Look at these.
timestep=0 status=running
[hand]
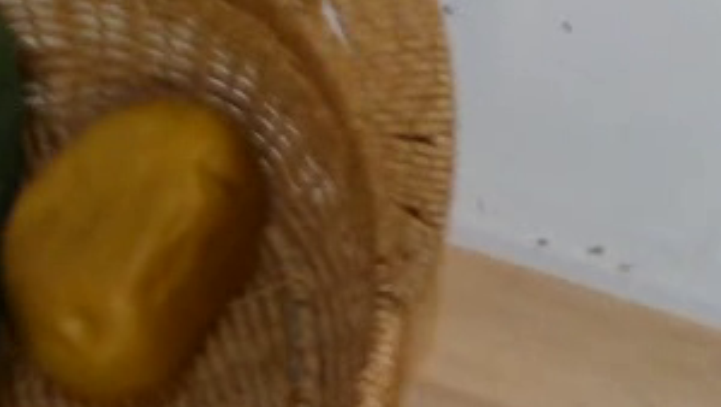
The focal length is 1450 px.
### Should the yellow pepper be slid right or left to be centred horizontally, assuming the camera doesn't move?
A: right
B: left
A

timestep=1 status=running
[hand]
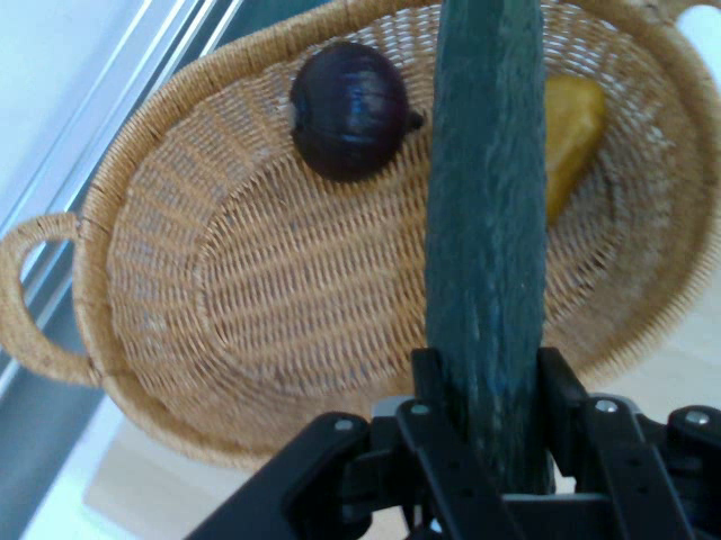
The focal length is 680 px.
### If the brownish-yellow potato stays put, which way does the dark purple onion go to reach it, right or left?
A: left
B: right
B

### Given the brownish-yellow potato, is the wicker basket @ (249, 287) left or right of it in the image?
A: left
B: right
A

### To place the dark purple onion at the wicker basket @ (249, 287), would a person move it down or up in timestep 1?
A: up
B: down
B

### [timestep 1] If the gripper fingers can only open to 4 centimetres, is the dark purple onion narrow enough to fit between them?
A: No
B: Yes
A

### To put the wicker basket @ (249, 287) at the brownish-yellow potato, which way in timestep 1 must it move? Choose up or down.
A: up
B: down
A

